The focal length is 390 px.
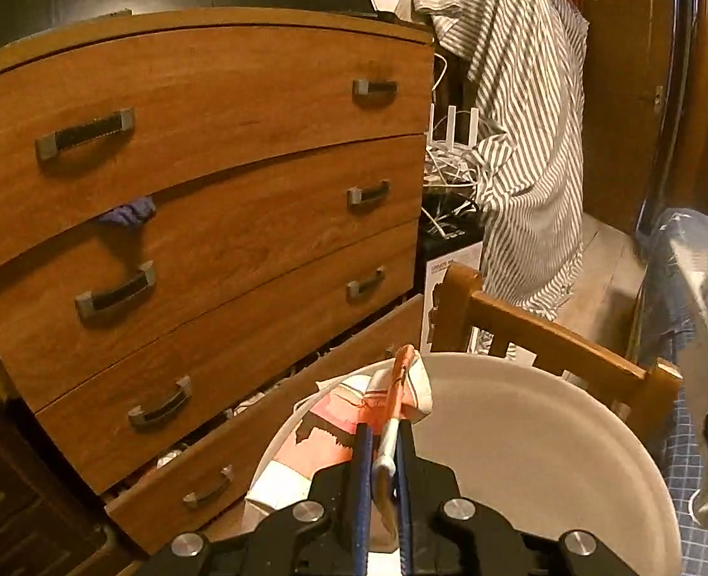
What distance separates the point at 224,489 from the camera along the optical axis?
1.972 ft

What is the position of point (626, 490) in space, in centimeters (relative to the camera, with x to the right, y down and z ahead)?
(17.0, 12.1, 17.2)

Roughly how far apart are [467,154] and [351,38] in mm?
665

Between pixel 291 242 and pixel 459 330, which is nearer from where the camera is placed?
pixel 459 330

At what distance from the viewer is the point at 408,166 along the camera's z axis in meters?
0.721

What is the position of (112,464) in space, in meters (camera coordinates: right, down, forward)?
(-0.355, 0.235, 0.435)

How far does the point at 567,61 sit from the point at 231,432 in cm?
184.7

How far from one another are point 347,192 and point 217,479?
0.535m

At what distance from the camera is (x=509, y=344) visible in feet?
1.164

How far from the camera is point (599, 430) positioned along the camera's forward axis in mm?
205

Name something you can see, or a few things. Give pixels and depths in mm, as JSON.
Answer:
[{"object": "round white plastic bin", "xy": [538, 442], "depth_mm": 239}]

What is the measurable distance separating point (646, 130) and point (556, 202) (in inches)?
50.50

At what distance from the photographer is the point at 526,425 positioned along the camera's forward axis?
246 mm

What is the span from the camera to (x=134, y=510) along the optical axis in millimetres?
454

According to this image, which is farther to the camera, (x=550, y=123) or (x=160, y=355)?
(x=550, y=123)

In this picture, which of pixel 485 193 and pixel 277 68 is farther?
pixel 485 193

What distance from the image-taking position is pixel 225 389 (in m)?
0.574

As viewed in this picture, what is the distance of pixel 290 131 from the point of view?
1.622 ft
